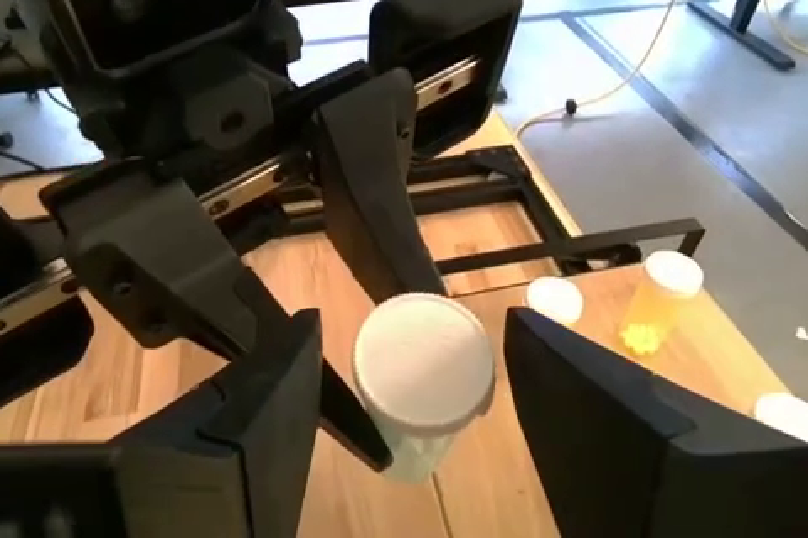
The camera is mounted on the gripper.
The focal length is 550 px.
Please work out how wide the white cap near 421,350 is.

0.029 m

